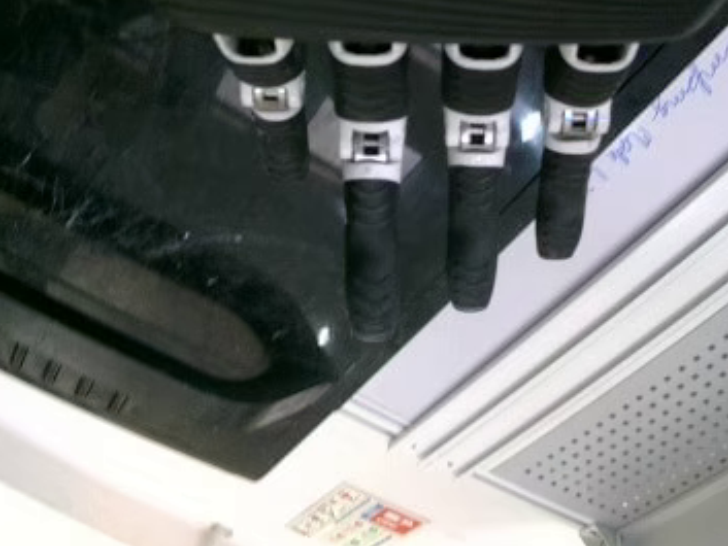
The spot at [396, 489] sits 116.9 centimeters from the camera.
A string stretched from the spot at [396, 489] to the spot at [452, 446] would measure 17.7 centimeters.
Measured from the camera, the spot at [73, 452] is 124.5 centimeters away.
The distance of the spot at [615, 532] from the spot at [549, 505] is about 10.6 centimeters.
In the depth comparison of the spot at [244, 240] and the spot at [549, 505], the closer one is the spot at [244, 240].
